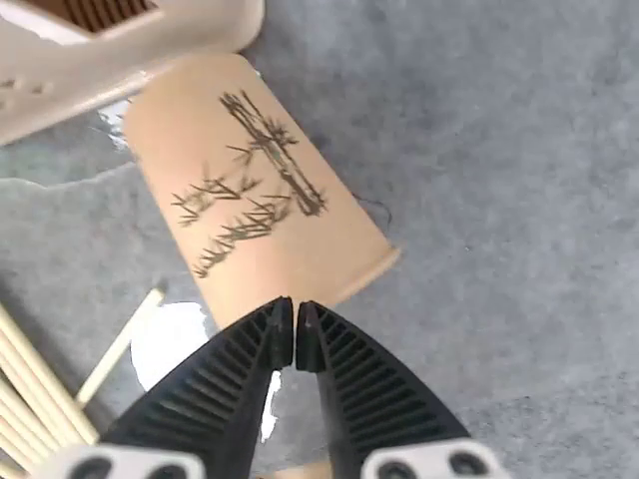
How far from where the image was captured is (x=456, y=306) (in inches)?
8.24

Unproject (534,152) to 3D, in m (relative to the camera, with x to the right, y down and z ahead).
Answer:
(0.089, -0.038, 0.196)

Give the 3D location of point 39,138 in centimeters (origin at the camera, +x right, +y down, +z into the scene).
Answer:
(-12.7, -4.4, 19.7)

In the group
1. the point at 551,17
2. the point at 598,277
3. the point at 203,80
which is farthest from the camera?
the point at 598,277

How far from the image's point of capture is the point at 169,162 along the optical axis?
5.74 inches

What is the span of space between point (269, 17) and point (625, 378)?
23.1cm

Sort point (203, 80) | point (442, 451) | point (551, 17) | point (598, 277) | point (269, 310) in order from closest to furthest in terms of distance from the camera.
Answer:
point (442, 451) → point (269, 310) → point (203, 80) → point (551, 17) → point (598, 277)

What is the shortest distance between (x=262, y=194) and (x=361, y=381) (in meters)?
0.071

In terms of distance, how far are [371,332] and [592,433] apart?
0.121 metres

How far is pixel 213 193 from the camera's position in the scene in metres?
0.144

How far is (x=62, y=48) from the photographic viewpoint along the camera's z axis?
5.21 inches

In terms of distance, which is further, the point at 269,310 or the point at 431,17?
the point at 431,17

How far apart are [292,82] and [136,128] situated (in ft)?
0.232

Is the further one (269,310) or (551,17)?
(551,17)

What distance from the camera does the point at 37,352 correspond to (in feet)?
0.686

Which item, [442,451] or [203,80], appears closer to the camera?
[442,451]

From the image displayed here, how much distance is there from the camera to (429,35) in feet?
0.616

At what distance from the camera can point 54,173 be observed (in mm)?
200

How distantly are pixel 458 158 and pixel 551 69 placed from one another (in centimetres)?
5.2

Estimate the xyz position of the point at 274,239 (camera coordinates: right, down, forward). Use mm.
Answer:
(-18, 0, 143)

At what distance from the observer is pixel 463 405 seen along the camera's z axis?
219mm

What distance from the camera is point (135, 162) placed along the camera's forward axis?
0.198 m

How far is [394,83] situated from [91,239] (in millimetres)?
152
